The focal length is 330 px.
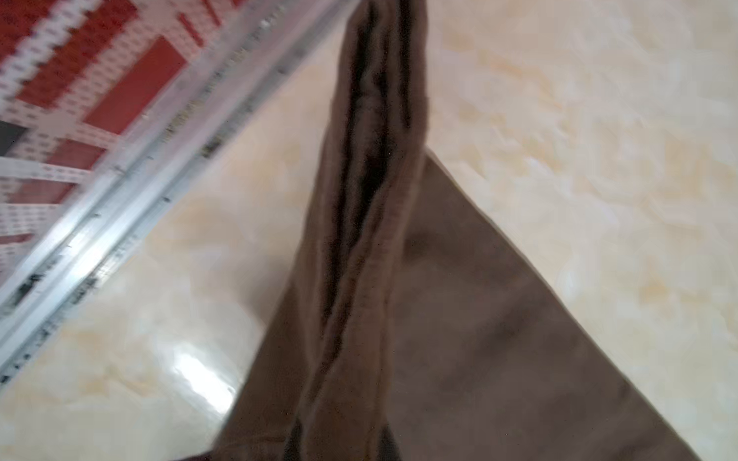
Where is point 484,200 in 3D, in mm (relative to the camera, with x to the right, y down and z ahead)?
(68, -17, 209)

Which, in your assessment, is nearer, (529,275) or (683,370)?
(529,275)

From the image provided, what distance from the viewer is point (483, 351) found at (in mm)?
200

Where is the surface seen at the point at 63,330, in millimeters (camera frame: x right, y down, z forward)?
(-176, 54, 177)

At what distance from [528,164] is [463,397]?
13.3cm

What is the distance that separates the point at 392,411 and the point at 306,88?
0.570 ft

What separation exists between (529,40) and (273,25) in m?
0.168

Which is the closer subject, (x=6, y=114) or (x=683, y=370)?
(x=6, y=114)

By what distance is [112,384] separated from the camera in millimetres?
183

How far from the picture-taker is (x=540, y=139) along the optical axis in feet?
0.697

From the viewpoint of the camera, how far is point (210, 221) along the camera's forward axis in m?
0.186

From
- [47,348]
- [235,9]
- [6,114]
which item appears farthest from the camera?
[235,9]

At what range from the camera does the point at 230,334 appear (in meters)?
0.191

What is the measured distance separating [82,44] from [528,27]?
244 mm

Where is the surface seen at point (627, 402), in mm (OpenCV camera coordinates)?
(158, 99, 227)

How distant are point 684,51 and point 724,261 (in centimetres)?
12.6

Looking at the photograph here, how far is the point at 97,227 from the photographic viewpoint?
21.7cm

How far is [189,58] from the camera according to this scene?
0.713 ft

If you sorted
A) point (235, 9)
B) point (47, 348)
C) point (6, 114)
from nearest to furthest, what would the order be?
point (6, 114) < point (47, 348) < point (235, 9)

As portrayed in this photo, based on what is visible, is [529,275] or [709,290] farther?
[709,290]

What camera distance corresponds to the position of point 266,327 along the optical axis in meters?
0.193

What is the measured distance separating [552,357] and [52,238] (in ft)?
1.108

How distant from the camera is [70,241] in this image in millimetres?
217
